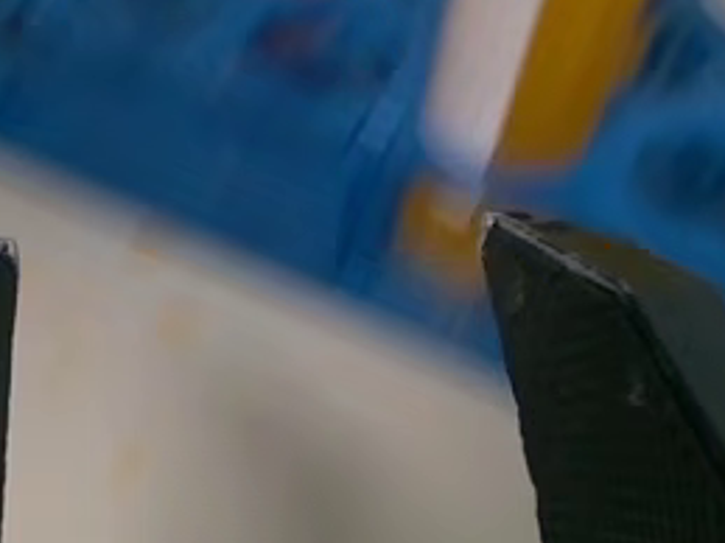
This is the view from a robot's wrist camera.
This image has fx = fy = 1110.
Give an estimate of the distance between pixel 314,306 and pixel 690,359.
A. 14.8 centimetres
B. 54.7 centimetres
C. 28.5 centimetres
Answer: A.
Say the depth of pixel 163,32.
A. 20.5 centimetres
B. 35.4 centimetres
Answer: A.
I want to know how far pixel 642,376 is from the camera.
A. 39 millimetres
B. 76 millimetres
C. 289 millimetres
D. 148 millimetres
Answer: B.
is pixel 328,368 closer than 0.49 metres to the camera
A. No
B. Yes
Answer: B.
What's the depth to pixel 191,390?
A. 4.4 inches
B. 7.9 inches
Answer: B.
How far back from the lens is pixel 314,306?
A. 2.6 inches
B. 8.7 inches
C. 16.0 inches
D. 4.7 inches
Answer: B.
